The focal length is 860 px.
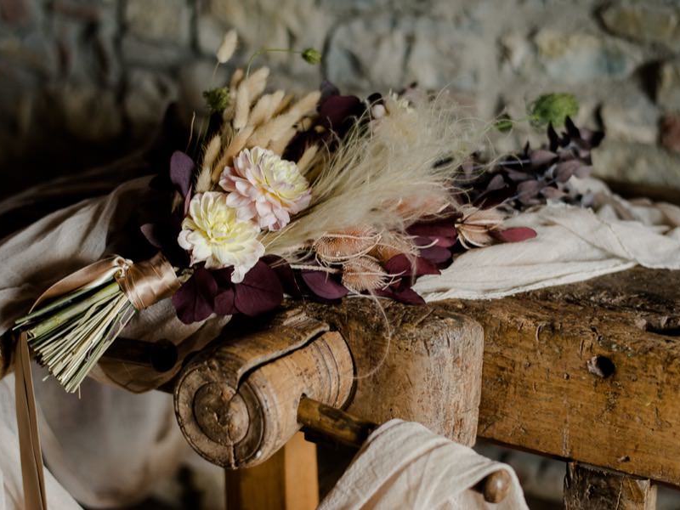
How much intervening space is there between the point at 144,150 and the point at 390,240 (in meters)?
0.60

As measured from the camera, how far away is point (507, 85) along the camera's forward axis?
55.4 inches

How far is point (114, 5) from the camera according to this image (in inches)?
68.9

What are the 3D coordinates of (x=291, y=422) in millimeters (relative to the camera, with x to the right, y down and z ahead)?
(-44, 150, 764)

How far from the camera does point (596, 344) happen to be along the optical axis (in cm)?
81

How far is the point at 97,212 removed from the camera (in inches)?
38.6

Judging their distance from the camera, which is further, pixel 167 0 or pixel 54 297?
pixel 167 0

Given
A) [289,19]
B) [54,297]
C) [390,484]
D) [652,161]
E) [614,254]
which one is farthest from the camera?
[289,19]

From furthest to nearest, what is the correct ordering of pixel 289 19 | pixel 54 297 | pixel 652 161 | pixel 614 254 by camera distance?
pixel 289 19, pixel 652 161, pixel 614 254, pixel 54 297

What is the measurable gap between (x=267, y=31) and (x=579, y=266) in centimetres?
86

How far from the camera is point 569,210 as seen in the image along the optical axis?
105 cm

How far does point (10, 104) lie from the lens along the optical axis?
75.8 inches

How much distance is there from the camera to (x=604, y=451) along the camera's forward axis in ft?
2.70

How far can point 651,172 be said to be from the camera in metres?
1.33

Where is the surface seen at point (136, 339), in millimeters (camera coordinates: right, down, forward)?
(-224, 93, 938)

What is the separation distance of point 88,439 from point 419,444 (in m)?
0.86

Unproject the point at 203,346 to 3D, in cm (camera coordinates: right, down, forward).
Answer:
(-15, 10, 92)

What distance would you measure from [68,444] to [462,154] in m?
0.86

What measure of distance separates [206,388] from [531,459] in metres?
0.91

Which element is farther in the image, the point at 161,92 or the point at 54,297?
the point at 161,92

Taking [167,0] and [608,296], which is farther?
[167,0]

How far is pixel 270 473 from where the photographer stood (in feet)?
3.47

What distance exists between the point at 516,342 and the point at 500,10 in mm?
726
